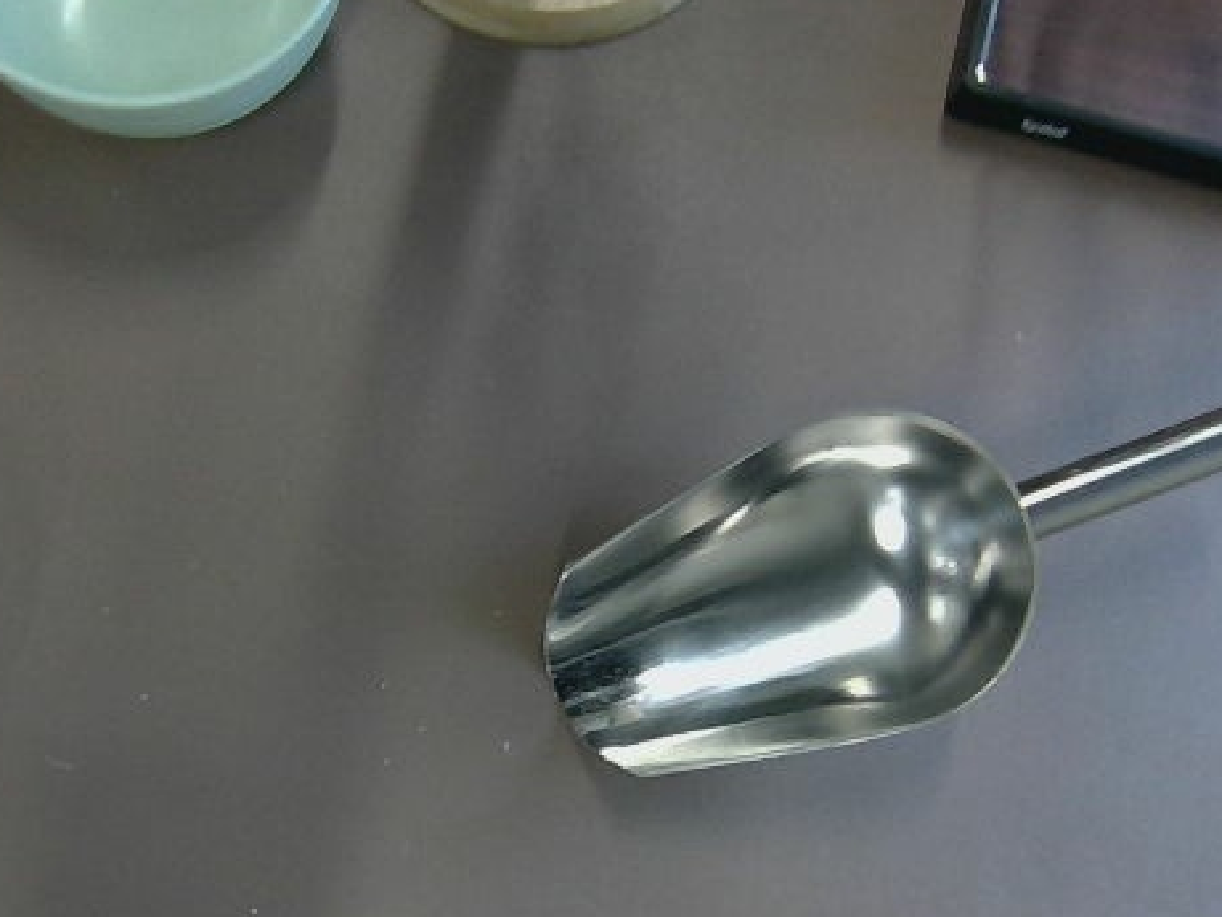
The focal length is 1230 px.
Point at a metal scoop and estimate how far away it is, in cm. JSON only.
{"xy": [833, 594], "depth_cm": 37.8}
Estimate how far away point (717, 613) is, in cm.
37.7
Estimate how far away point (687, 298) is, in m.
0.415
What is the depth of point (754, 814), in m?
0.391
